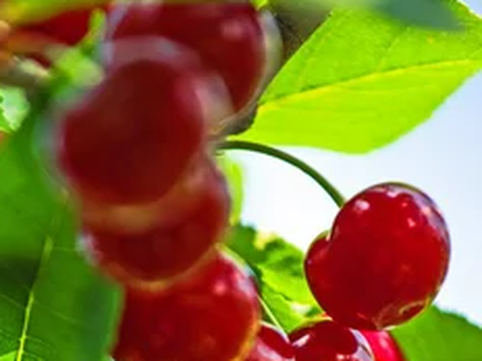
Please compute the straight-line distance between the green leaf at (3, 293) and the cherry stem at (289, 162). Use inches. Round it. ~2 inches.
